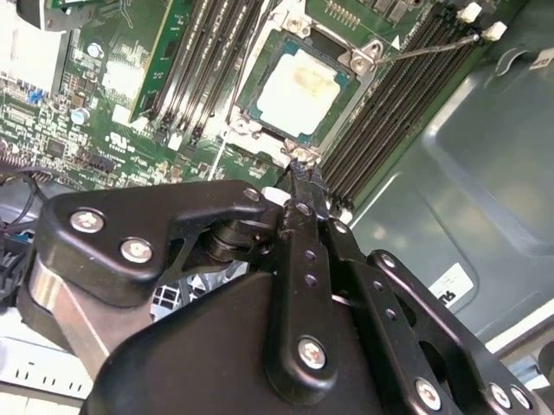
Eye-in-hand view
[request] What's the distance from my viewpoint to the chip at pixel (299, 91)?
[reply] 21.5 centimeters
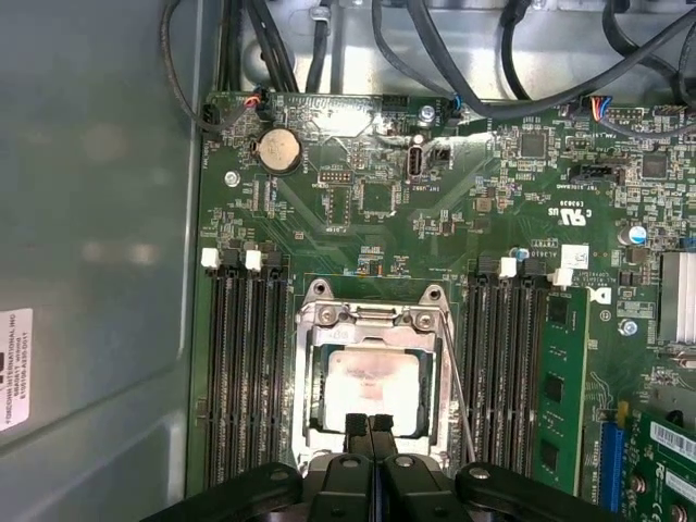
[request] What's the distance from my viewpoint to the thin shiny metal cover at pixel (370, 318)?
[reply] 20.5 centimeters
